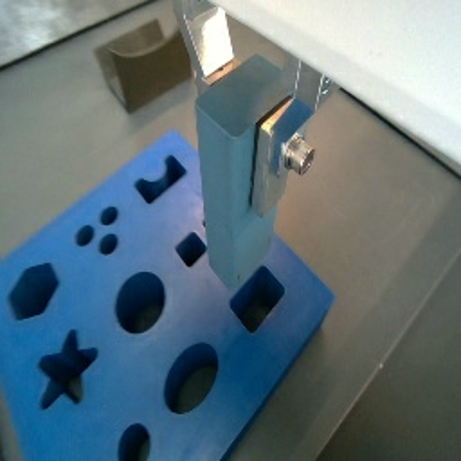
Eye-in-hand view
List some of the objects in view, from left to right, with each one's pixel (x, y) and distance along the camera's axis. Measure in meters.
- blue shape sorter board: [119, 339]; 0.223 m
- brown arch block: [141, 65]; 0.404 m

